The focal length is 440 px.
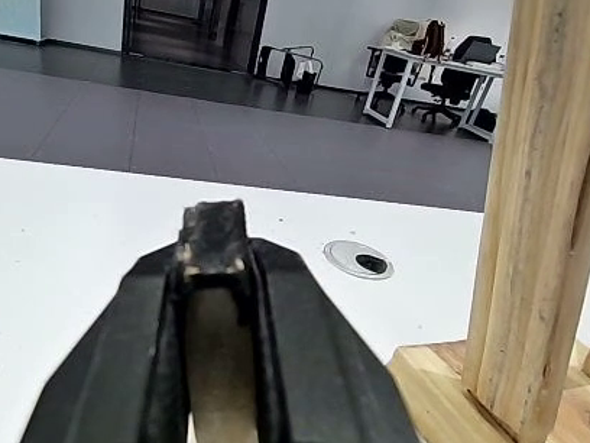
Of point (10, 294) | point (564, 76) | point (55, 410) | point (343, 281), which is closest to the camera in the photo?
point (55, 410)

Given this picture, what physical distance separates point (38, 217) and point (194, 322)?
27.1 centimetres

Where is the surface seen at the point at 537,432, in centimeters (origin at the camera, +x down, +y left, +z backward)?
(8.4, -9.6, -18.3)

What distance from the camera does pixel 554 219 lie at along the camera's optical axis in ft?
0.531

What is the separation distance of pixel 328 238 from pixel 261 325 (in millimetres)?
305

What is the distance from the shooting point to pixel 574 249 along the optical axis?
16.3 cm

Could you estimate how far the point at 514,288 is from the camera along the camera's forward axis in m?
0.179

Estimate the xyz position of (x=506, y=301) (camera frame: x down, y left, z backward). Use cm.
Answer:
(3.2, -8.3, -18.2)

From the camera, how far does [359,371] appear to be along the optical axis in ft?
0.202

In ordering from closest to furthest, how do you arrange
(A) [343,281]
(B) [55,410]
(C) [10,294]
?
(B) [55,410]
(C) [10,294]
(A) [343,281]

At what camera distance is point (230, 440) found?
8.3 cm

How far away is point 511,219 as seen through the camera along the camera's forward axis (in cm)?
17.5

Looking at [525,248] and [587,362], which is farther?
[587,362]

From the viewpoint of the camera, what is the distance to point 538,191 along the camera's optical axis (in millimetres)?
164

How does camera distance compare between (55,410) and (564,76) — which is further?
(564,76)

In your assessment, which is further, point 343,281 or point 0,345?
point 343,281

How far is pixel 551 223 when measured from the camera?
16.3 cm

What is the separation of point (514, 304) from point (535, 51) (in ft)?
0.300

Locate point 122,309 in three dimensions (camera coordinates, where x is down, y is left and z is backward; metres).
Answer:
(0.014, 0.027, -0.066)

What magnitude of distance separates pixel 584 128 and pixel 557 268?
4.8 cm

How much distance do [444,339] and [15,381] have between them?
0.782ft

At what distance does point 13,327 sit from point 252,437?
175mm

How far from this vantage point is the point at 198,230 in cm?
8.2
